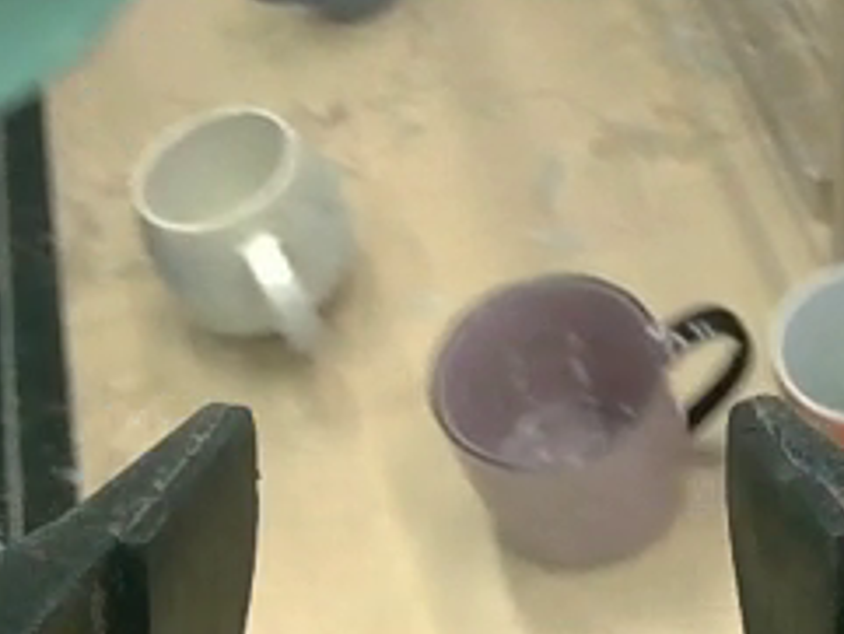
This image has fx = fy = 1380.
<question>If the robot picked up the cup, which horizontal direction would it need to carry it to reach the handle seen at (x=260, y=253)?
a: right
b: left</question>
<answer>b</answer>
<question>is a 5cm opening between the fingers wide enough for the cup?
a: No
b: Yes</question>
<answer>a</answer>
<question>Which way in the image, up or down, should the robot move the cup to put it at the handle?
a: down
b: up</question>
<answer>b</answer>
